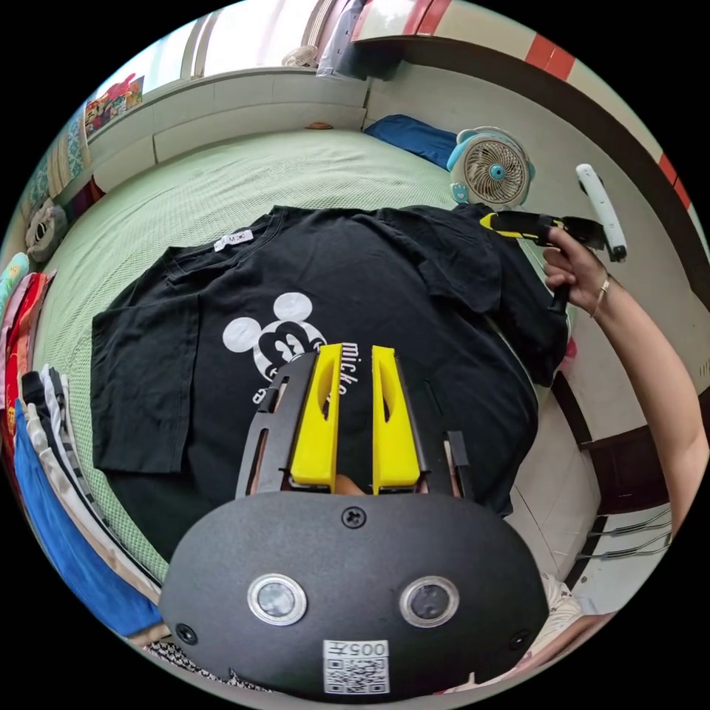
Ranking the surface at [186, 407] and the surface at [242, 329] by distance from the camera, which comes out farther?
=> the surface at [242, 329]
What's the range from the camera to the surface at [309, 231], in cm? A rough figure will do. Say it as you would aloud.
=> thirty-two centimetres
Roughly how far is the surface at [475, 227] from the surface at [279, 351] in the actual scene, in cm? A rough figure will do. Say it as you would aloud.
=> forty-two centimetres
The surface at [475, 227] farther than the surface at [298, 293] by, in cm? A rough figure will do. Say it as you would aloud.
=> six centimetres
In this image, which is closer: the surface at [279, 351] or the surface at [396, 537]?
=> the surface at [396, 537]
